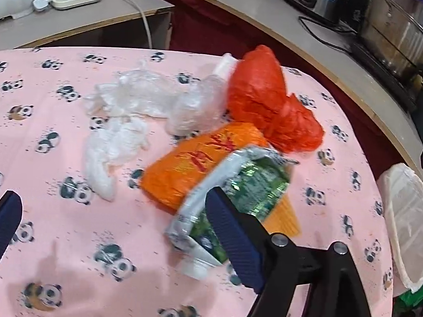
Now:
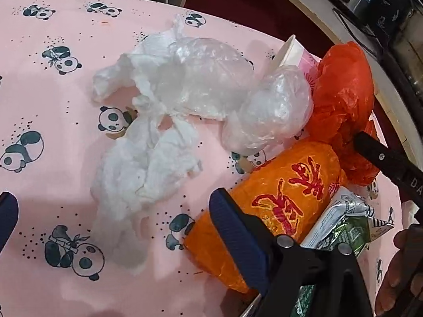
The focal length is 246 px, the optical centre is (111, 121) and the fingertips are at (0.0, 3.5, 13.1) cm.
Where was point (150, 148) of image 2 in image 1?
[115, 132]
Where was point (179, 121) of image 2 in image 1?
[133, 118]
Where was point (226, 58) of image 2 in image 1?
[153, 78]
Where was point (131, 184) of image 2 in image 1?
[103, 151]
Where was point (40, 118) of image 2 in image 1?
[57, 126]
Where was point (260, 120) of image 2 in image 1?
[180, 110]
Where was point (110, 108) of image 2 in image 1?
[97, 117]
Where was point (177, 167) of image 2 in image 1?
[131, 141]
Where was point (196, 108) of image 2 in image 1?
[145, 110]
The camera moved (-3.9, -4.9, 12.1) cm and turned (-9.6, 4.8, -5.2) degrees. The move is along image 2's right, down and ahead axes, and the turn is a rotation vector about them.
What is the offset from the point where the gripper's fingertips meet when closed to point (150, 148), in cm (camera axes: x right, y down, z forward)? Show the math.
Same point in image 1: (115, 132)
Lens distortion: small
Without the rotation = (115, 132) rotated by (9.6, -4.8, 5.2) degrees = (95, 90)
Parallax in y = 90 - 148 = -58 px
Pixels from centre = 90 - 121 = -31 px
Depth = (focal length * move down - pixels from centre * move ahead) / parallax = (246 * (-4.9) - (-31) * 12.1) / (-58) = (-1205.4 - (-375.1)) / (-58) = -830.3 / (-58) = 14.3 cm
Right of the camera = (x - centre x) * depth / focal length = (150 - 111) * 14.3 / 246 = 2.3 cm
Down from the camera = (y - centre y) * depth / focal length = (148 - 121) * 14.3 / 246 = 1.6 cm
From the fingertips = (right, down, depth) - fingertips = (2.3, 1.6, 14.3) - (0.0, 3.5, 13.1) = (2.3, -1.9, 1.2) cm
Between the fingers? no
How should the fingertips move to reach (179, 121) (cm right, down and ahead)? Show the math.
Same point in image 1: (133, 118)
Lens distortion: small
Without the rotation = (133, 118) rotated by (9.6, -4.8, 5.2) degrees = (115, 78)
Parallax in x = 115 - 179 = -64 px
Pixels from centre = 115 - 111 = 4 px
Depth = (focal length * move right - pixels from centre * move ahead) / parallax = (246 * (-3.9) - 4 * 12.1) / (-64) = (-959.4 - 48.4) / (-64) = -1007.8 / (-64) = 15.7 cm
Right of the camera = (x - centre x) * depth / focal length = (179 - 111) * 15.7 / 246 = 4.3 cm
Down from the camera = (y - centre y) * depth / focal length = (121 - 121) * 15.7 / 246 = 0.0 cm
From the fingertips = (right, down, depth) - fingertips = (4.3, 0.0, 15.7) - (0.0, 3.5, 13.1) = (4.3, -3.5, 2.6) cm
Between the fingers? no
